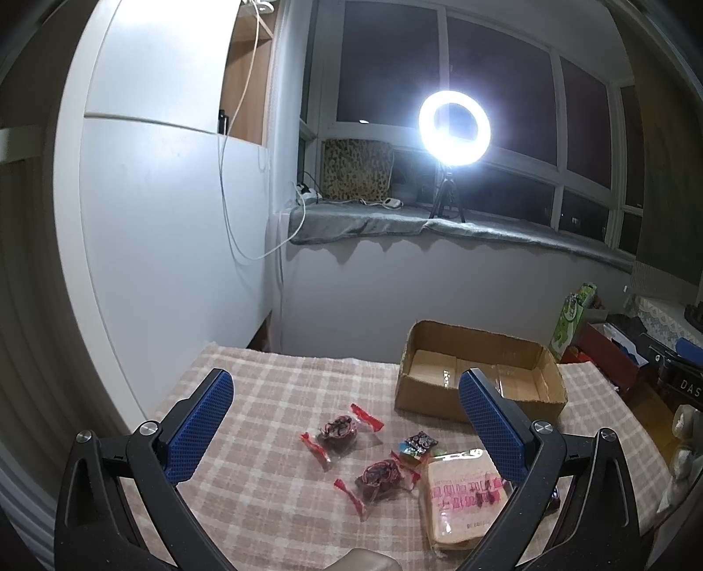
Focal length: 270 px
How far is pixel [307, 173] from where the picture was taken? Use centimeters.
It's about 136.1 centimeters away.
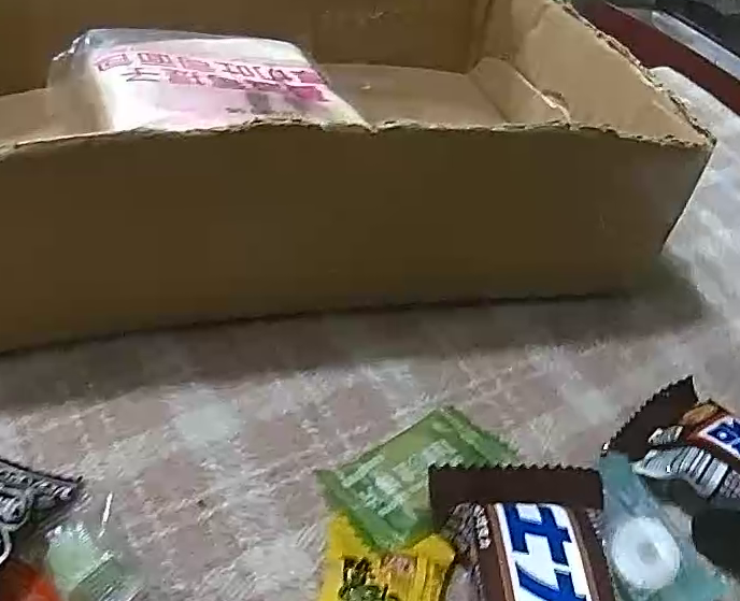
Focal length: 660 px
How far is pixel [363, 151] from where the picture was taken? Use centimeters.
It's about 14.0 centimeters away.
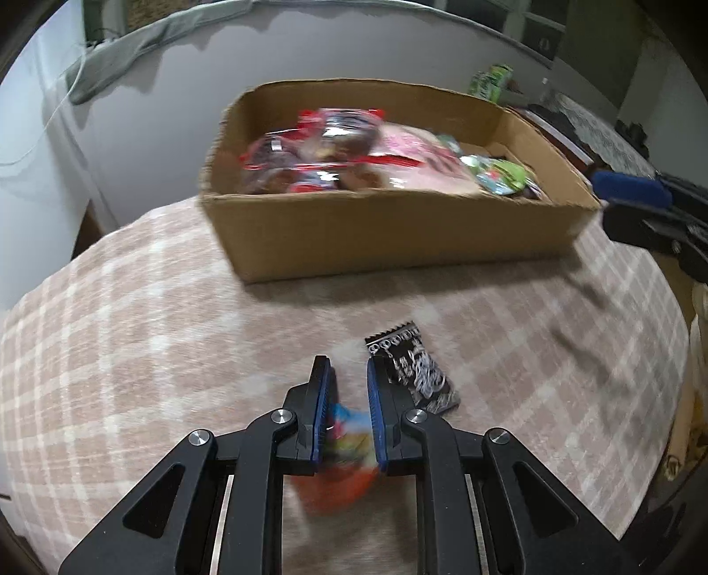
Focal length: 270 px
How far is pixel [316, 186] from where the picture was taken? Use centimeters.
It's about 12.2 centimeters away.
